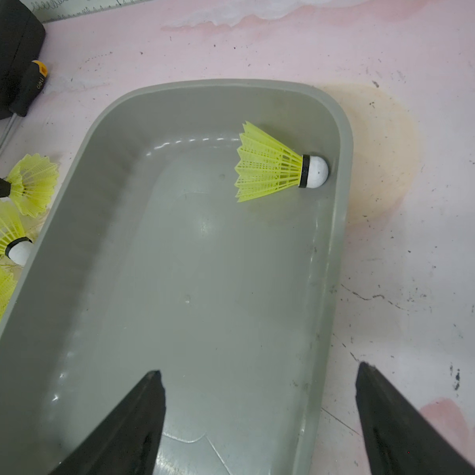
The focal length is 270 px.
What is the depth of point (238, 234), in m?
0.25
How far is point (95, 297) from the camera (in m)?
0.27
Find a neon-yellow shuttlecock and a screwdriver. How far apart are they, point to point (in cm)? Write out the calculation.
Neon-yellow shuttlecock: at (33, 177), depth ≈ 34.0 cm
Screwdriver: at (33, 80), depth ≈ 41.3 cm
Difference in the image plane ≈ 16.8 cm
Depth difference = 41.3 - 34.0 = 7.3 cm
Distance = √(difference in the image plane² + depth difference²) = √(16.8² + 7.3²) = 18.3 cm
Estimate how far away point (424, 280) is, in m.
0.20
